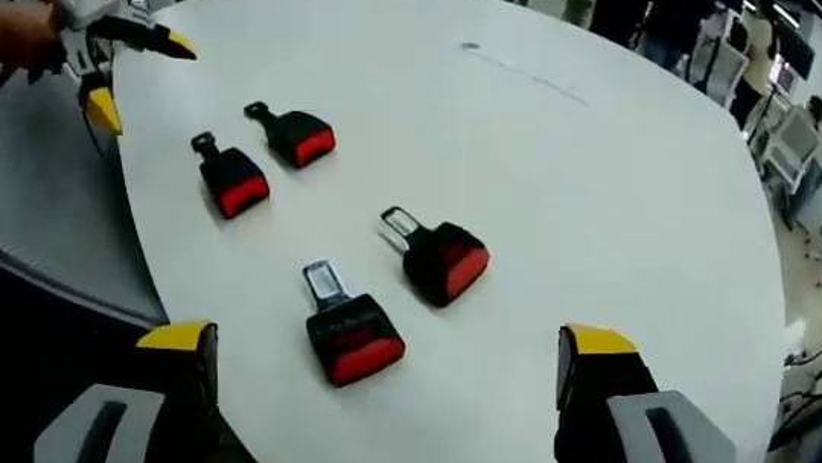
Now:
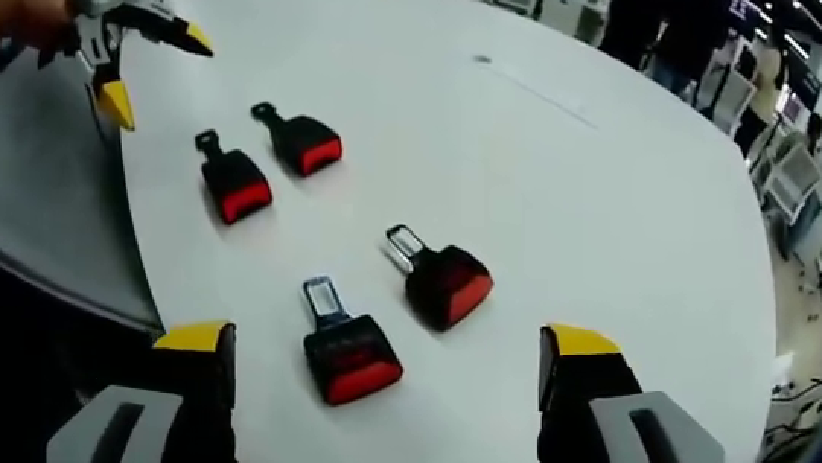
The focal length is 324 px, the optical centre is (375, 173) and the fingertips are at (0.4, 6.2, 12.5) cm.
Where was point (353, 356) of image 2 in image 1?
[355, 335]
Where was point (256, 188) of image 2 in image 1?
[253, 182]
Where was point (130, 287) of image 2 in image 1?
[134, 284]
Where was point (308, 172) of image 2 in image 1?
[302, 164]
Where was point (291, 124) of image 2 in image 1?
[283, 119]
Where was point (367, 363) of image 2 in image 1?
[369, 341]
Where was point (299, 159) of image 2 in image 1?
[293, 152]
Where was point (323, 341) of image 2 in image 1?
[325, 323]
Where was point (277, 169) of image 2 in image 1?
[273, 163]
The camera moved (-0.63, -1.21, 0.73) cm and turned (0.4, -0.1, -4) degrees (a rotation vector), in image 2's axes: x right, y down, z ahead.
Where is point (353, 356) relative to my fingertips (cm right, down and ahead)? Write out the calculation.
In image 1: (355, 335)
Lens distortion: too large to triangulate
Depth: about 17.2 cm
Right of the camera: about -1.3 cm
Down from the camera: about 11.0 cm
From the fingertips = (right, down, depth) - fingertips = (-1.3, 11.0, 17.2) - (0.4, 6.2, 12.5) = (-1.7, 4.8, 4.7) cm
If I closed now, would that point be between the fingertips? no
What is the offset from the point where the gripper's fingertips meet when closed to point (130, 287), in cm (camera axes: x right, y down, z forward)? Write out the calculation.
In image 1: (134, 284)
Lens distortion: too large to triangulate
Depth: about 20.2 cm
Right of the camera: about -20.8 cm
Down from the camera: about 9.6 cm
From the fingertips = (right, down, depth) - fingertips = (-20.8, 9.6, 20.2) - (0.4, 6.2, 12.5) = (-21.2, 3.4, 7.7) cm
If I closed now, would that point be between the fingertips? no
